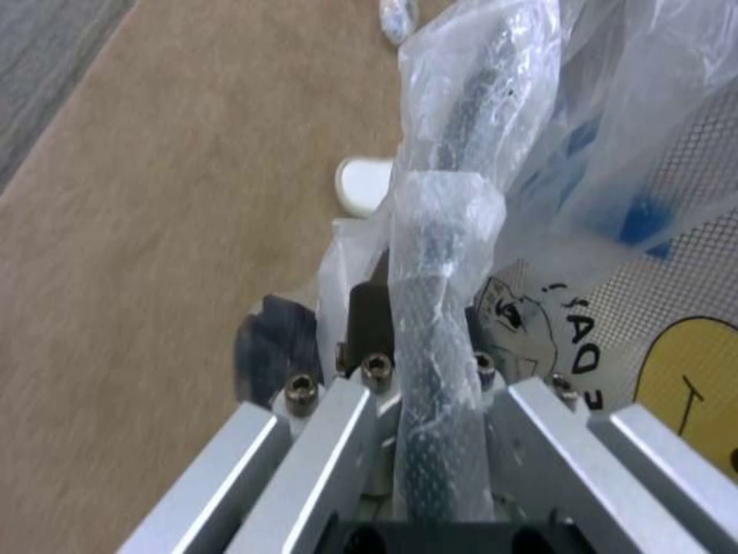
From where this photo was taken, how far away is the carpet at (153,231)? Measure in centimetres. around 44.8 cm
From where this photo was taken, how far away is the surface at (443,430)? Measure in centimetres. around 9.4 cm
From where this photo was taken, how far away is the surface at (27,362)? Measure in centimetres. around 36.8 cm
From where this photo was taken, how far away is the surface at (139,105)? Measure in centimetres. around 50.3 cm
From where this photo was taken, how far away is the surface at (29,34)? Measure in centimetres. around 50.7 cm
